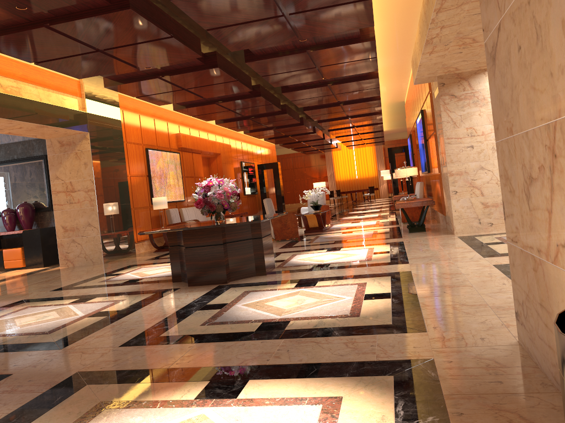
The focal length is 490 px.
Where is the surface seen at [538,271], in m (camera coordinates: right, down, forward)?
(1.22, 0.38, 2.33)

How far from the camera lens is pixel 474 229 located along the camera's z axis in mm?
8270

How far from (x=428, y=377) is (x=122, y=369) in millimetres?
1939

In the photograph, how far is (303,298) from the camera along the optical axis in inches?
186

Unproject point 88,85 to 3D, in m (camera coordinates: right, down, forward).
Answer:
(-4.08, -2.24, 10.28)

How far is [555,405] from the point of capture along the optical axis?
2090mm

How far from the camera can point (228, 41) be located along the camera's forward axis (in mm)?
6962

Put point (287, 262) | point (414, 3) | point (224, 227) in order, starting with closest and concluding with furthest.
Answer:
point (224, 227) → point (287, 262) → point (414, 3)

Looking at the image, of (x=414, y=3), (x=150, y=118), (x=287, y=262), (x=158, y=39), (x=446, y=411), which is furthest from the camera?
(x=150, y=118)

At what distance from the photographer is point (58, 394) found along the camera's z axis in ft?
9.48

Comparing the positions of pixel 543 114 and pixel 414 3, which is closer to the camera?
pixel 543 114

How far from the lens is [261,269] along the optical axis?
634 cm

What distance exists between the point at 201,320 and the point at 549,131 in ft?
10.6

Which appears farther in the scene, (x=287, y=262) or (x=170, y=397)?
(x=287, y=262)

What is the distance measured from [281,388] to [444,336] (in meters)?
1.18

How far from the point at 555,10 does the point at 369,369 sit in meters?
1.97

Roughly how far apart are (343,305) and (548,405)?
2.26 metres

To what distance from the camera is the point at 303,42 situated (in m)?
7.72

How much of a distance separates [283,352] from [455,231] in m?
5.94

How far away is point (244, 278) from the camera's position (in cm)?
627

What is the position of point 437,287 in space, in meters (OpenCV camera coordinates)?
(1.44, 0.89, 4.54)

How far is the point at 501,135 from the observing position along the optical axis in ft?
9.06

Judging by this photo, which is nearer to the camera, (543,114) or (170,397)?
(543,114)
